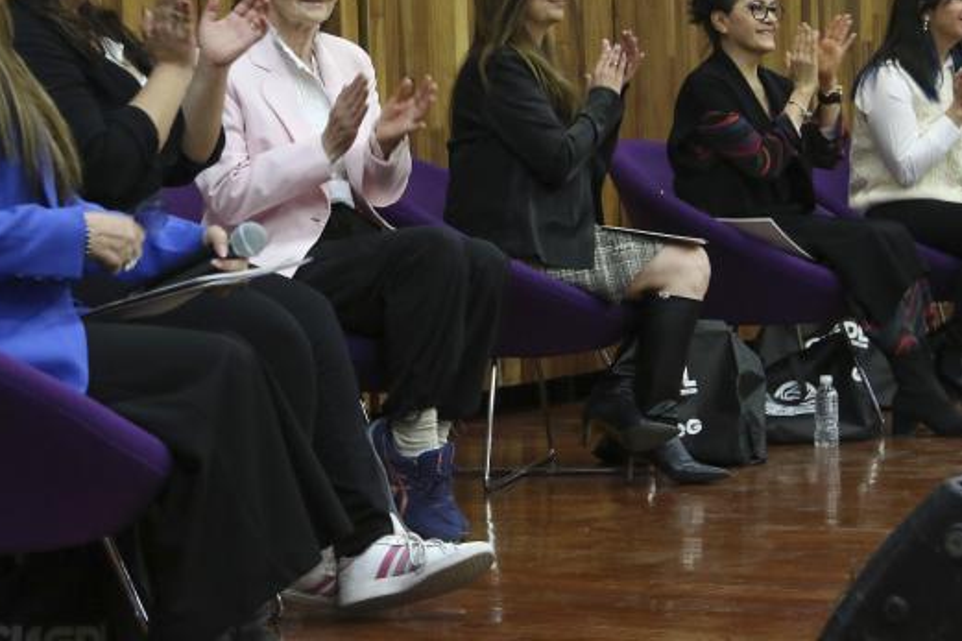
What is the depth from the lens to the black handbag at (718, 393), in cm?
565.6
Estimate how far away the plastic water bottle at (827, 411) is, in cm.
594.5
